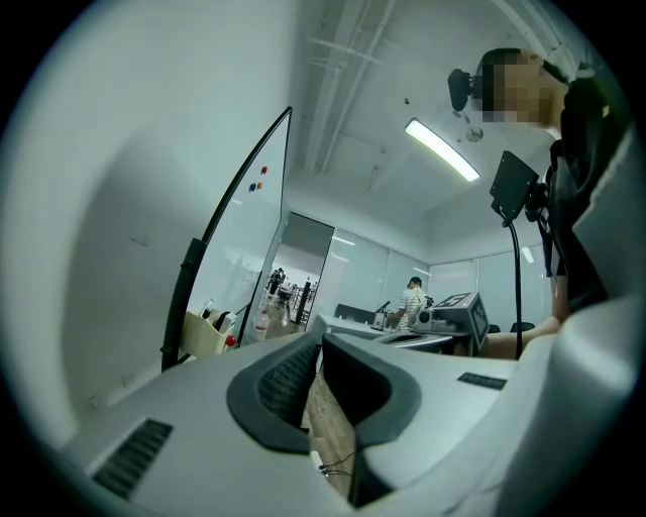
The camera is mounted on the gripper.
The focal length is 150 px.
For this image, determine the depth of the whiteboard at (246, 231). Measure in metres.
Approx. 0.573 metres.
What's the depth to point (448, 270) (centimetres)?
Approx. 256.8 centimetres.
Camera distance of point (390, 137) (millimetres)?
Approx. 1789 millimetres.
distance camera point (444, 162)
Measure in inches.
Approx. 71.9 inches.
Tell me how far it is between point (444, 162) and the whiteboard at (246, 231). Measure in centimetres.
Approx. 298.4 centimetres.
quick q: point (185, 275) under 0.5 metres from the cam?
Yes.
